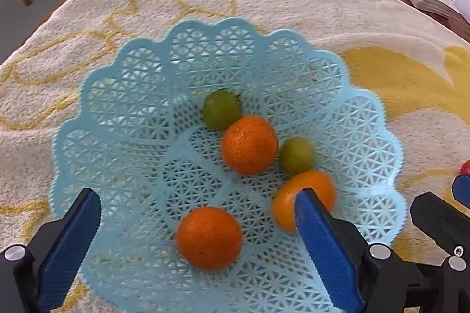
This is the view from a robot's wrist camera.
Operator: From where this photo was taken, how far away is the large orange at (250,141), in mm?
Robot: 183 millimeters
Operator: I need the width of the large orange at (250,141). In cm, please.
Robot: 3.7 centimeters
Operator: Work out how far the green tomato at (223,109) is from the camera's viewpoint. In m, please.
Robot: 0.208 meters
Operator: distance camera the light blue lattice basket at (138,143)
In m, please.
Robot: 0.207 meters
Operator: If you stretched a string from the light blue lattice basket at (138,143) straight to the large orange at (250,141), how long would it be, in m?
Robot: 0.078 meters
